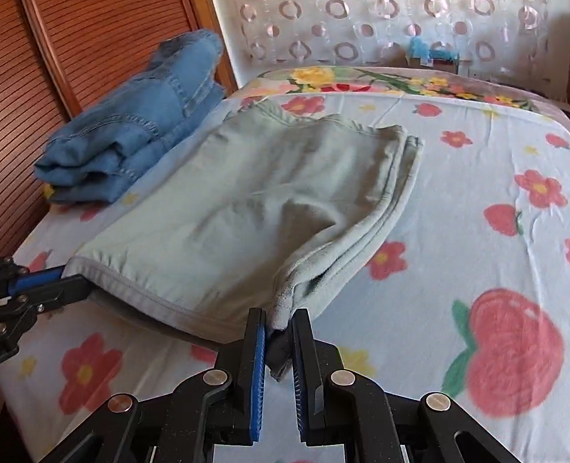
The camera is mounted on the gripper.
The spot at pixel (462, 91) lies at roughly 972 mm from the camera.
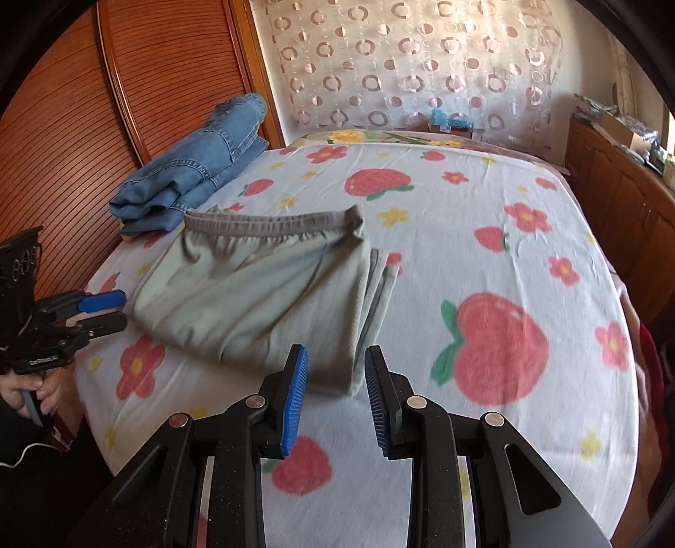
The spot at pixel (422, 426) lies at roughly 69 mm from the camera.
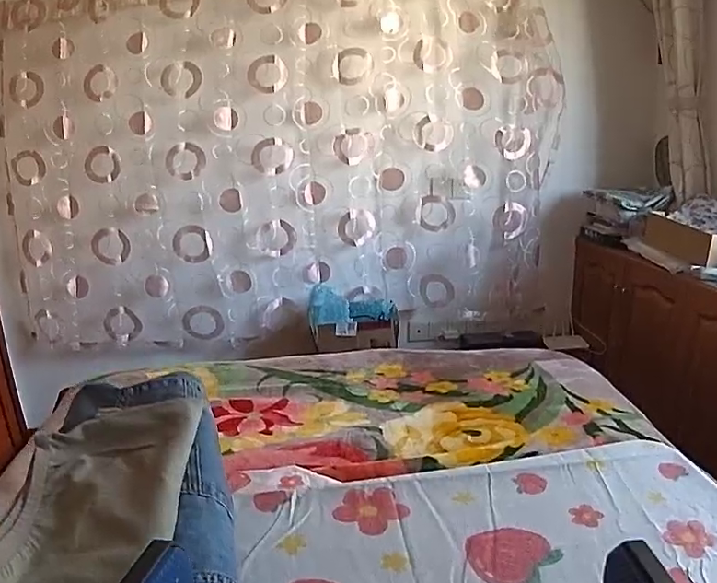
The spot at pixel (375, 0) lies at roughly 1872 mm from the camera.
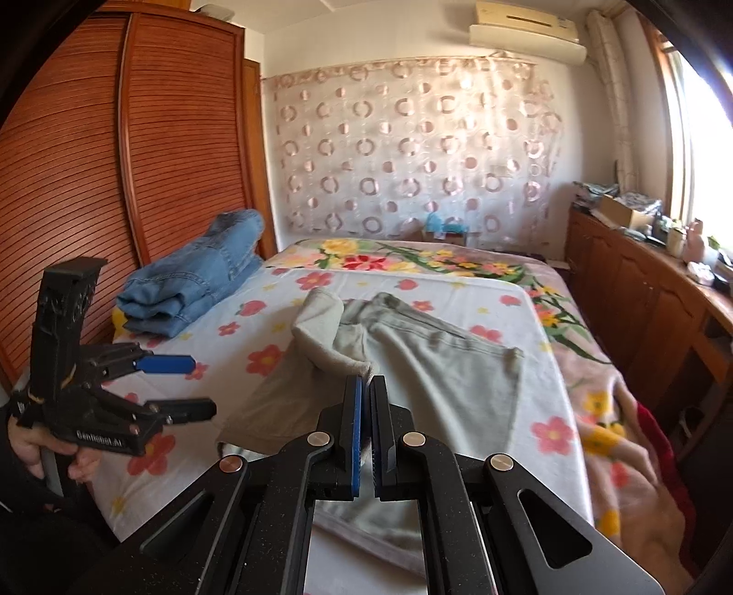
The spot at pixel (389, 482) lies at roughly 67 mm from the camera.
